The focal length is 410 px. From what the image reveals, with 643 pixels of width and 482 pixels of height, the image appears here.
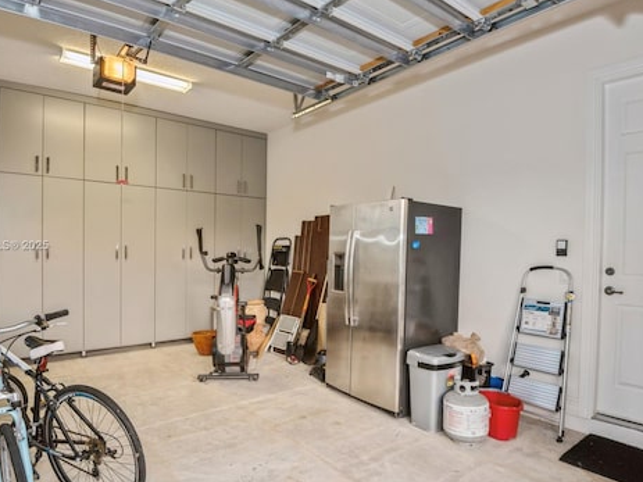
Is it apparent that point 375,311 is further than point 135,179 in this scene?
No

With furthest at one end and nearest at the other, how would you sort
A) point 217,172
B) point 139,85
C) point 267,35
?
point 217,172, point 139,85, point 267,35

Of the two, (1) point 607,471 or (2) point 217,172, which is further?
(2) point 217,172

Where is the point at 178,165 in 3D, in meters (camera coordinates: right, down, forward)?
(-1.92, -1.00, 5.50)

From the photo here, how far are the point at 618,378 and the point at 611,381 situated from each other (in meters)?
0.05

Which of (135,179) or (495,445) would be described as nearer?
(495,445)

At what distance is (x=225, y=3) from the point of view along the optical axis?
2629 mm

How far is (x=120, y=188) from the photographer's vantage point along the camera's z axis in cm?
507

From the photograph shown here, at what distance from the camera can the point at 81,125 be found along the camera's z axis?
4.83 meters

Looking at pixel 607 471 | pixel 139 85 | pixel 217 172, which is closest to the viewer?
pixel 607 471

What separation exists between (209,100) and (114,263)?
228cm

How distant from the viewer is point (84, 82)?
4.44 metres

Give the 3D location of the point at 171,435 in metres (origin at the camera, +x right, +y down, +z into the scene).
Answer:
(-1.06, 1.37, 2.87)

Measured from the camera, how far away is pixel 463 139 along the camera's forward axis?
3.74 m

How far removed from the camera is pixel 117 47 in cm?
362

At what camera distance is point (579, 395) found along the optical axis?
3.00 m

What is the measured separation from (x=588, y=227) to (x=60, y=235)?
204 inches

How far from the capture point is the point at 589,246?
2977 mm

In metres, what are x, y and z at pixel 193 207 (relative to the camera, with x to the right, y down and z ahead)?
(-1.75, -0.45, 5.62)

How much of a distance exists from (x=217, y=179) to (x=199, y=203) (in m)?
0.44

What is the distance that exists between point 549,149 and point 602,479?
2.23 meters

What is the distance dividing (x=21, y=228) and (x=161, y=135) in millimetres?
1944

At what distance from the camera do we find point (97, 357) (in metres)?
4.78
